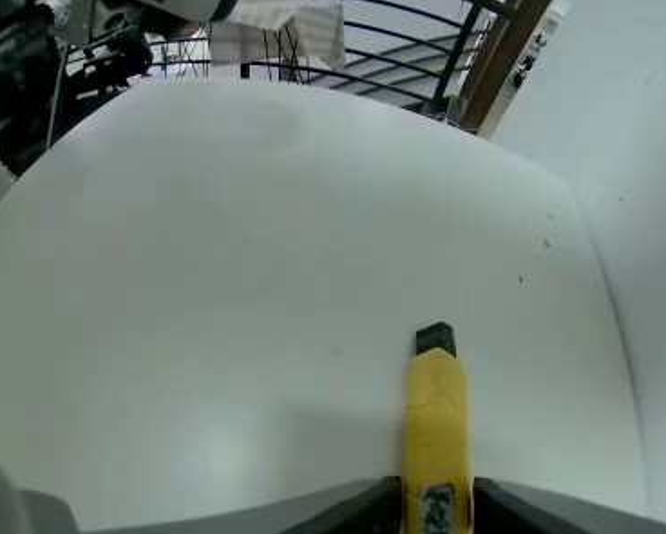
Of the knife at (437, 471) and the spot at pixel (589, 125), the one sitting further away is the spot at pixel (589, 125).
Of the spot at pixel (572, 422) and the spot at pixel (245, 136), the one nearer the lens is the spot at pixel (572, 422).
From the viewpoint of this photo, the spot at pixel (406, 183) is 23.0 cm away.
The spot at pixel (393, 198) appears at a camera distance of 21.6 cm.
The knife at (437, 471) and the spot at pixel (406, 183) are 21.2 cm apart.
Looking through the camera, the spot at pixel (203, 449) is about 10.7 cm away.
The actual distance between the spot at pixel (245, 136) and the spot at pixel (589, 125) is close to 42.9 cm.
The distance from the camera to the spot at pixel (560, 210) comes out to 23.9 cm.
